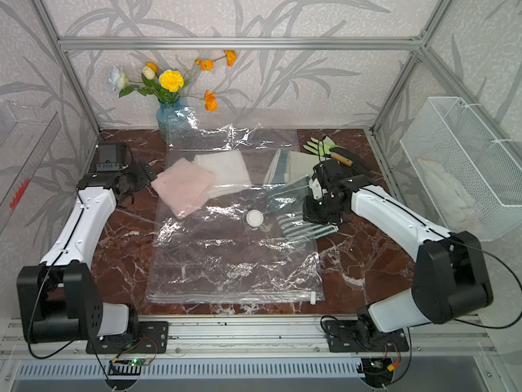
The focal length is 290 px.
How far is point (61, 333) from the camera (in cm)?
42.0
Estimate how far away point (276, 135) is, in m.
1.102
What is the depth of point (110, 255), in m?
0.896
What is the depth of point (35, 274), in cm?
41.6
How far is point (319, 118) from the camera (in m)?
1.251
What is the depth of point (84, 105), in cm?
113.5
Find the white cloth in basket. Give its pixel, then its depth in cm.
(458, 209), 75.1 cm
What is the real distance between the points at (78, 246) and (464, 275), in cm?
61.5
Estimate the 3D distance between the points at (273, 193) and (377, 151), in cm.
53.7
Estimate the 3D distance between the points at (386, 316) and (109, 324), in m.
0.560
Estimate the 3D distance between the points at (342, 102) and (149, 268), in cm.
94.4
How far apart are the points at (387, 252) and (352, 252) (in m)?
0.105
